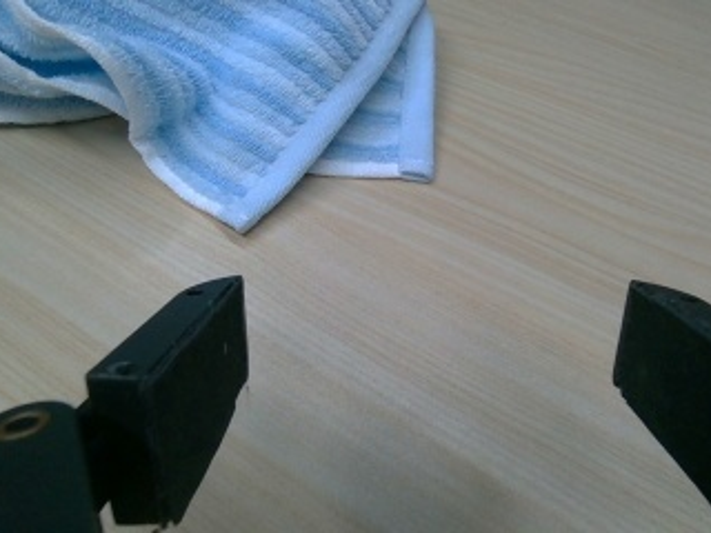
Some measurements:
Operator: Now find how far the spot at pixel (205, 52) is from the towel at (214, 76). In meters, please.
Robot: 0.011 m
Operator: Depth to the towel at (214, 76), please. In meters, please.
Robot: 0.188 m
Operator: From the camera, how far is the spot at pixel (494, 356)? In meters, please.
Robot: 0.147 m
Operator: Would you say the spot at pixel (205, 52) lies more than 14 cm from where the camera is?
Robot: yep
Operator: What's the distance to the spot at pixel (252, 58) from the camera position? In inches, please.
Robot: 7.1 in
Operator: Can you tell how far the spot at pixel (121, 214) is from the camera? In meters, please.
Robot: 0.171 m
